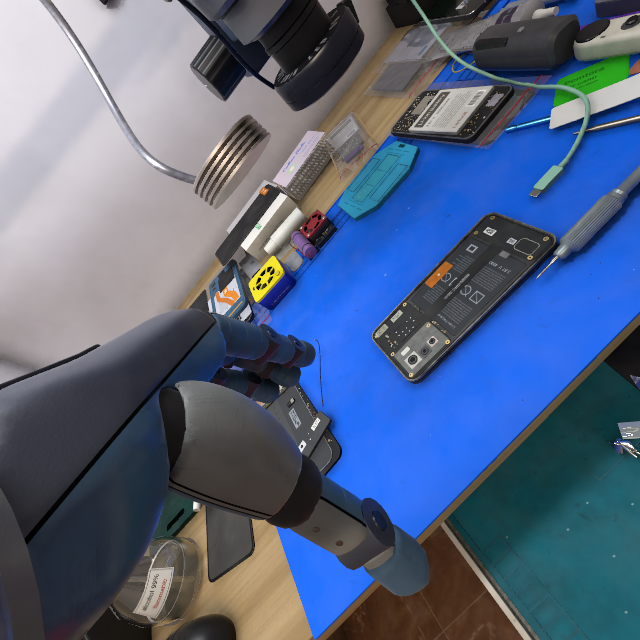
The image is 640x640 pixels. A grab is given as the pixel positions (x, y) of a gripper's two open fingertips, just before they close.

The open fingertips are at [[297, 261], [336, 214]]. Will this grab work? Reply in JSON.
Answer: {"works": true}

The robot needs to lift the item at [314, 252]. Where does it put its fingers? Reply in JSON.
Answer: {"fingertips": [[296, 257], [336, 215]]}

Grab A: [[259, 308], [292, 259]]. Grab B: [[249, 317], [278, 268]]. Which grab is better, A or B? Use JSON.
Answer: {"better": "A", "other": "finger_hits_object"}

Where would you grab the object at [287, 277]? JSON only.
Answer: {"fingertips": [[258, 305], [295, 265]]}

